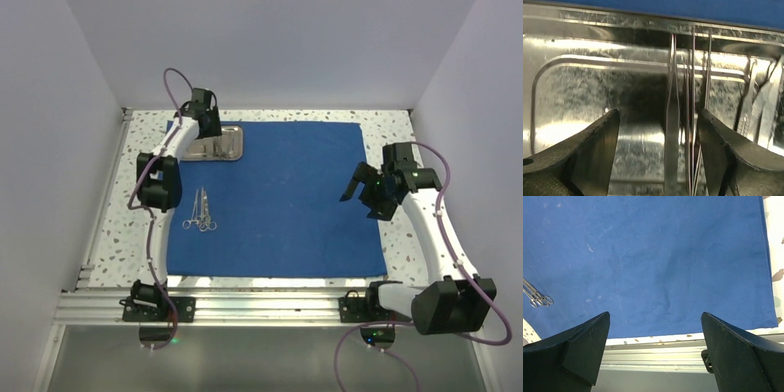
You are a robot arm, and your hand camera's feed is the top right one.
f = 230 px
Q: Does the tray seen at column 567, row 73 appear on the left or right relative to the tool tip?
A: left
